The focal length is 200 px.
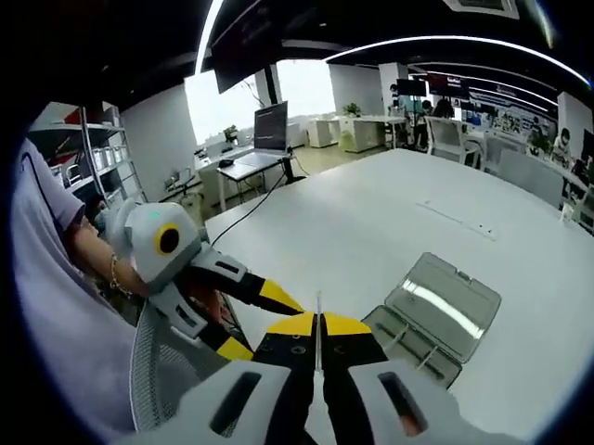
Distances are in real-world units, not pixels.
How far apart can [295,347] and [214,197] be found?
302.3cm

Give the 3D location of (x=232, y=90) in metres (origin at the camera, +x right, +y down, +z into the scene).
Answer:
(-1.800, -3.092, 3.384)

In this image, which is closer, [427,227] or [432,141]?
[427,227]

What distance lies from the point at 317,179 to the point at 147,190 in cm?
450.7

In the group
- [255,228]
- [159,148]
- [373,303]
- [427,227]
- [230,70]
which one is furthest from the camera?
[159,148]

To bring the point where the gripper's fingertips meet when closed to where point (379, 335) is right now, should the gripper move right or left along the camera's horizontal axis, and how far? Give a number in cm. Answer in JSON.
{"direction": "right", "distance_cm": 9.3}

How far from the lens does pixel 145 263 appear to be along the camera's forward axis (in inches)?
4.46

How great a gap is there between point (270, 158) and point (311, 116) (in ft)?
15.367

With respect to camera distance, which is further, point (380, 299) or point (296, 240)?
point (296, 240)

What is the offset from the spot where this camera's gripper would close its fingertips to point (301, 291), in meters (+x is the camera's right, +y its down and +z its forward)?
(-0.031, 0.070, 0.231)

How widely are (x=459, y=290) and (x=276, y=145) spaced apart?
872 millimetres

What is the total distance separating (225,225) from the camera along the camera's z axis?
0.612m

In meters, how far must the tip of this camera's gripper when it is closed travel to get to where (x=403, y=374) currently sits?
0.084

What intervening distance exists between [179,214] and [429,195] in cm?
69.9

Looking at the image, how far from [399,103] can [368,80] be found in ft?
7.321

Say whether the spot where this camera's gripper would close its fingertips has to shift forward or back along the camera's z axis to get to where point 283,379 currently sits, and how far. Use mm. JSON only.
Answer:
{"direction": "back", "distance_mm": 80}

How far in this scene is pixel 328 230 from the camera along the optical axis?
1.671 feet

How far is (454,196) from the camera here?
1.849 ft

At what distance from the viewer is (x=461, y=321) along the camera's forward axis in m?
0.195

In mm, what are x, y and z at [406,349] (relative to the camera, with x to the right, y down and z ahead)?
(142, 186, 224)

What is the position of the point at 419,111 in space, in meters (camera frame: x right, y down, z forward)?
(2.216, -2.370, 3.085)

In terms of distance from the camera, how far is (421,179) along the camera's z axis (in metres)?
0.704

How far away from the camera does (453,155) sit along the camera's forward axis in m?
1.569

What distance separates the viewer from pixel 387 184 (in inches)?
27.69

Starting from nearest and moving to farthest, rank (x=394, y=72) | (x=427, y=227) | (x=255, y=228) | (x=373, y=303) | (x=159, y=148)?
(x=373, y=303), (x=427, y=227), (x=255, y=228), (x=159, y=148), (x=394, y=72)

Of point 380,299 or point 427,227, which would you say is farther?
point 427,227

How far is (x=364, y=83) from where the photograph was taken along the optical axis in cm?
478.7
